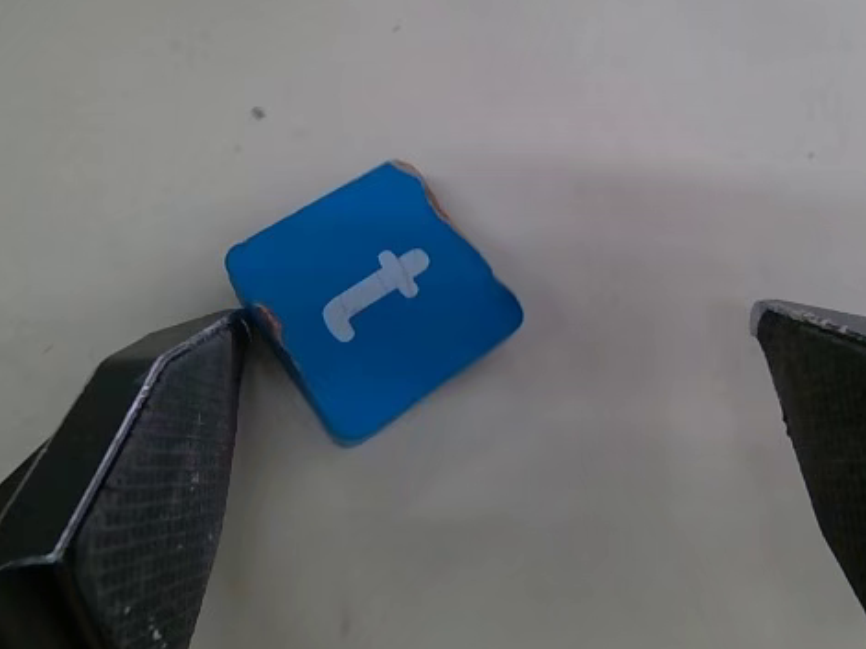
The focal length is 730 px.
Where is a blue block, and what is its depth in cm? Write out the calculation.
Pixel: (374, 300)
Endpoints: (313, 203), (435, 384)
Size in the image = sqrt((435 - 313)^2 + (384 - 203)^2) = 218 px
Real size ≈ 3.1 cm
Depth = focal length * real size / size in the image = 730 * 3.1 / 218 = 10.4 cm
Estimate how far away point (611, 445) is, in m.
0.105
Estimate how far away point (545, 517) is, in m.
0.100
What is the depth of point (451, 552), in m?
0.097
